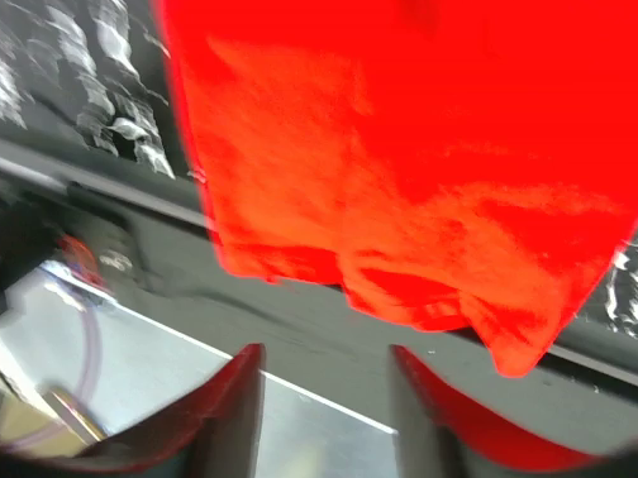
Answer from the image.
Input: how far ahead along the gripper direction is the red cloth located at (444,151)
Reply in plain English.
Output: About 102 mm.
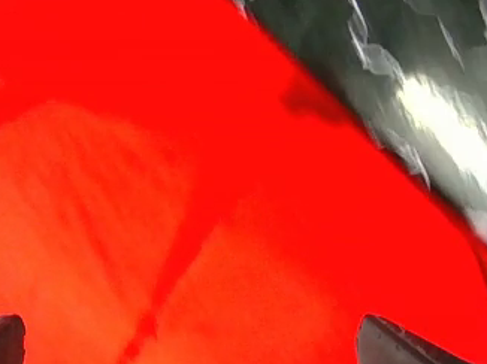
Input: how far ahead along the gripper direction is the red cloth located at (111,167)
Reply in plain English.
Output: About 142 mm.
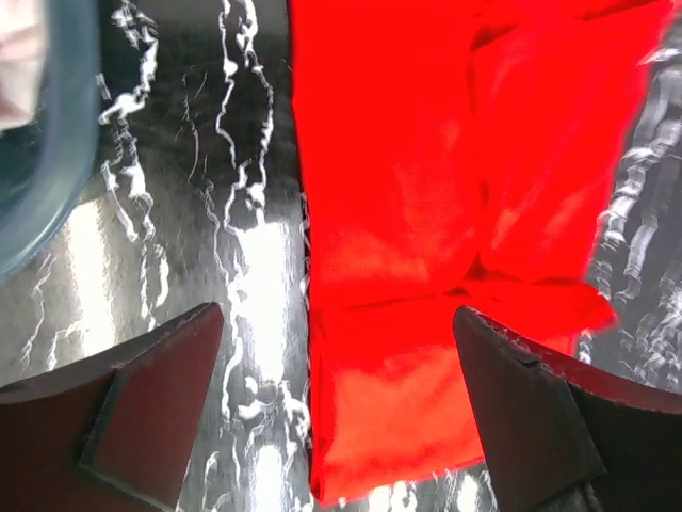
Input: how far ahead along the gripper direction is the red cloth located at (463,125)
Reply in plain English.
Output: About 161 mm.
